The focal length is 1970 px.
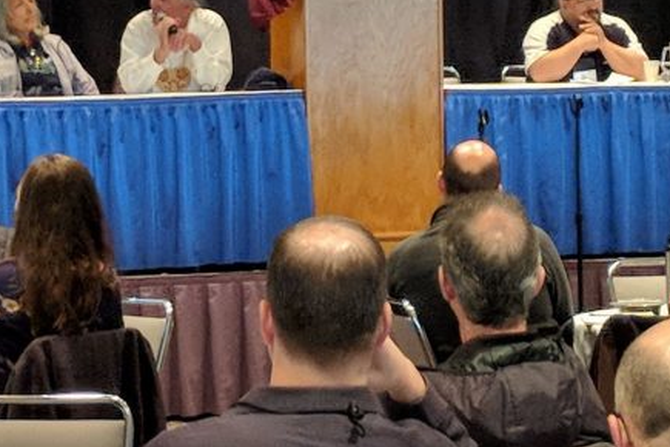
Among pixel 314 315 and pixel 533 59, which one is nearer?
pixel 314 315

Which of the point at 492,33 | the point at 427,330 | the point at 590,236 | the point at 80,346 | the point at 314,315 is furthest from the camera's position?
the point at 492,33

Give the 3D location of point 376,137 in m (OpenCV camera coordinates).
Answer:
(0.17, -0.34, 7.92)

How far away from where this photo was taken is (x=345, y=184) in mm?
7921

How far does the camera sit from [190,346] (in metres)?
7.85

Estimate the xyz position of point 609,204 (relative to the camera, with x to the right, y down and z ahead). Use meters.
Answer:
(1.15, -0.08, 8.33)

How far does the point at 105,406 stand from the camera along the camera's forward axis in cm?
462

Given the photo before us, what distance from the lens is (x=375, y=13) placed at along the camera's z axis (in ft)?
25.4

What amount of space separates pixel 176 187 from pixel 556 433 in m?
4.59

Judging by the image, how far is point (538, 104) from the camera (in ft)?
26.8

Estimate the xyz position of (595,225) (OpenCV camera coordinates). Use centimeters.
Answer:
(109, 1, 830)

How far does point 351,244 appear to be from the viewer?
2864 millimetres

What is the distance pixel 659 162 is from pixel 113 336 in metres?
4.26

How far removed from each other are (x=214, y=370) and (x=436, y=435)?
5099 mm

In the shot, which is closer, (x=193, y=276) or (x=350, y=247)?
(x=350, y=247)

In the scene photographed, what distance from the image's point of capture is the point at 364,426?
2.70 metres

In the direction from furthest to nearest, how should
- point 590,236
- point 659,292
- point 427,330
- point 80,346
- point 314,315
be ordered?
1. point 590,236
2. point 659,292
3. point 427,330
4. point 80,346
5. point 314,315

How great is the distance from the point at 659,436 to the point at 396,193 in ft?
18.8

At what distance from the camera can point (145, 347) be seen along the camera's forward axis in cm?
459

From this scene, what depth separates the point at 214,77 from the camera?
323 inches

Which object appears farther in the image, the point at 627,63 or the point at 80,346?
the point at 627,63

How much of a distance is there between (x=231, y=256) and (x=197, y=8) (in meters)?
1.13

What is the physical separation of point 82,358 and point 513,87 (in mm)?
3944
